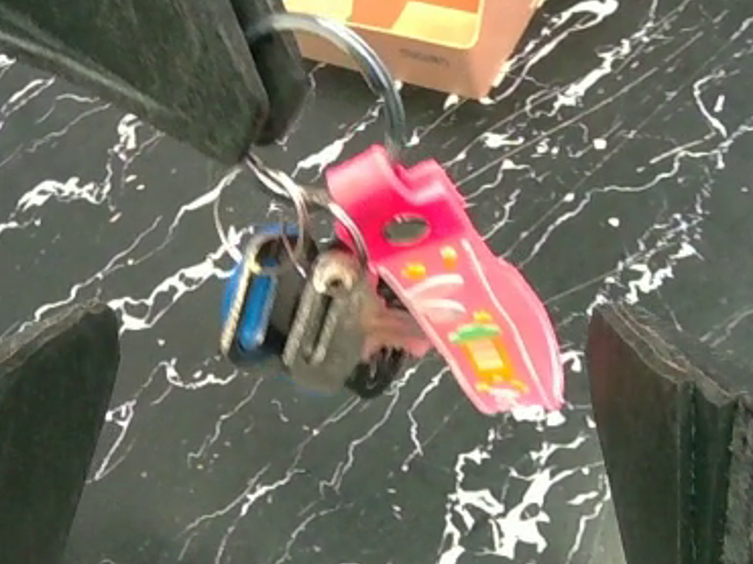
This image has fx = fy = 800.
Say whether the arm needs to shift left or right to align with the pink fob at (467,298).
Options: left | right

right

